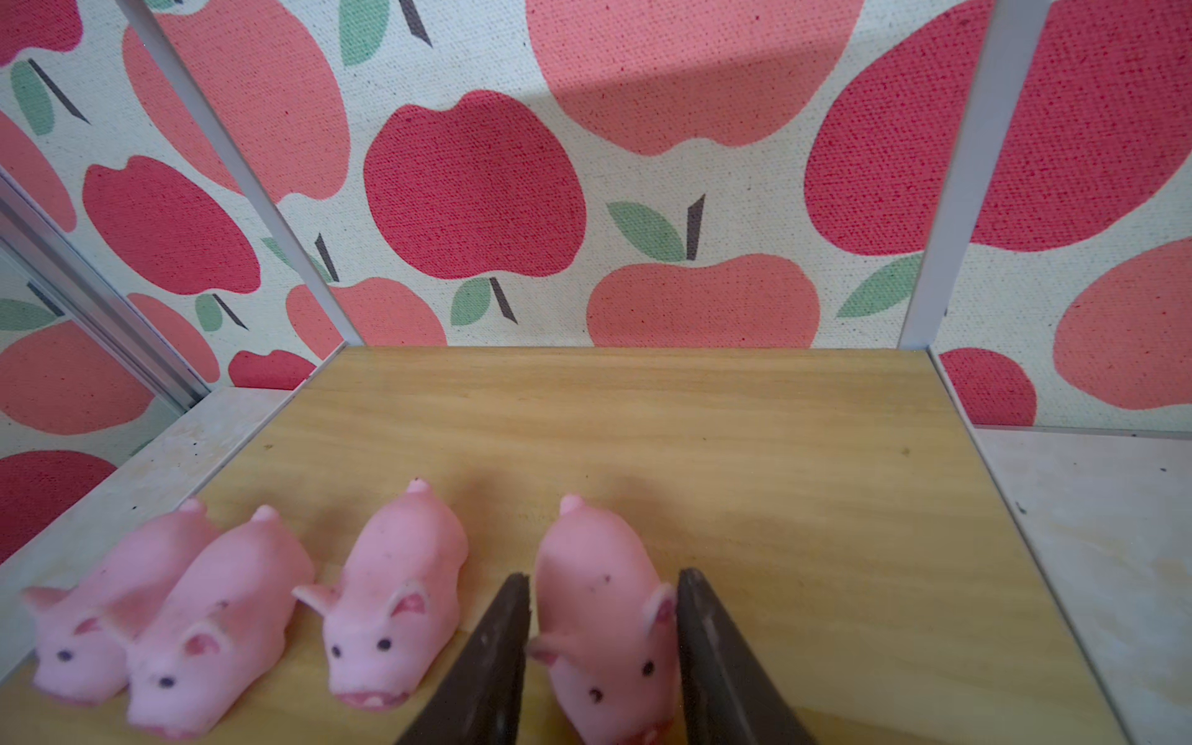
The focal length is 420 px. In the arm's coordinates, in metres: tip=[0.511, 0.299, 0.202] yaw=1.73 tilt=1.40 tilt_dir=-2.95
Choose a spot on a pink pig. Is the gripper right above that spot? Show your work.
Pink pig: at (606, 642)
Going straight down, the gripper lands at: (597, 592)
Offset right in the picture ~ 0.002 m
Offset up in the picture ~ -0.011 m
Picture right, in the arm's axes = (cos(yaw), sin(yaw)) = (cos(1.73), sin(1.73)) = (-0.159, 0.987)
Picture up, in the arm's axes = (-sin(yaw), cos(yaw)) = (-0.987, -0.159)
Move = offset right * picture right + offset up * picture up = 0.002 * (-0.159, 0.987) + (-0.011) * (-0.987, -0.159) = (0.011, 0.004) m
Goal = tip + move = (0.511, 0.299) + (0.011, 0.004) = (0.522, 0.303) m
Distance to move = sqrt(0.011**2 + 0.004**2) = 0.012 m
Lined up (within 0.02 m)? 0.012 < 0.02, so yes
